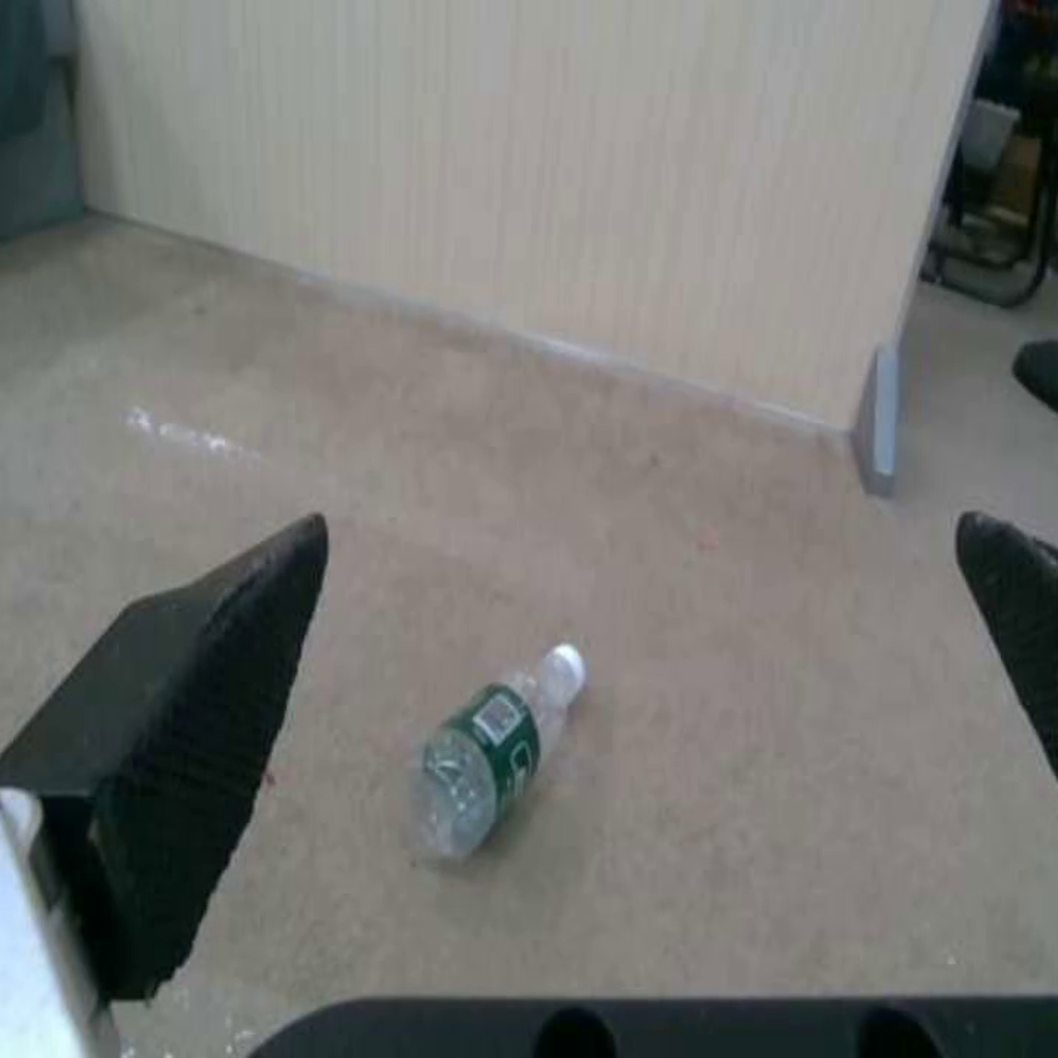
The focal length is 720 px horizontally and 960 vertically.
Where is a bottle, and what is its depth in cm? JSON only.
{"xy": [482, 754], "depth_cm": 42.9}
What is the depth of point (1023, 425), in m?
1.213
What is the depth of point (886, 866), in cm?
49.9
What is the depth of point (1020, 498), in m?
0.994
